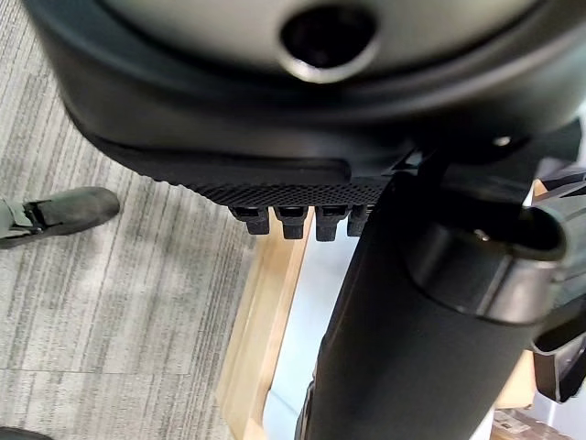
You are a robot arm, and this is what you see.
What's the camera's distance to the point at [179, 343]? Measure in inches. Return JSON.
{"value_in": 21.4}

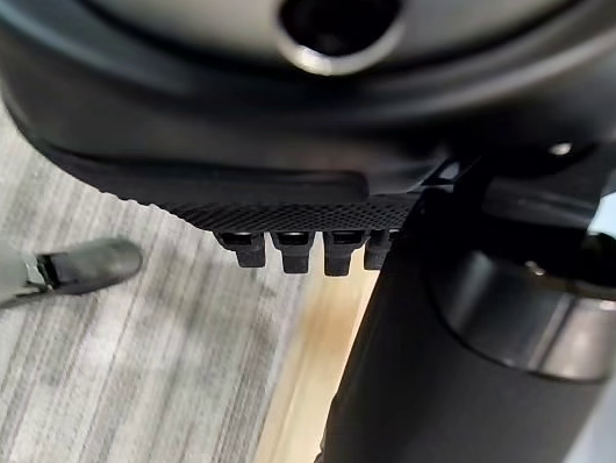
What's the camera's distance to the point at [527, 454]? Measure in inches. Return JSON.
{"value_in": 2.3}

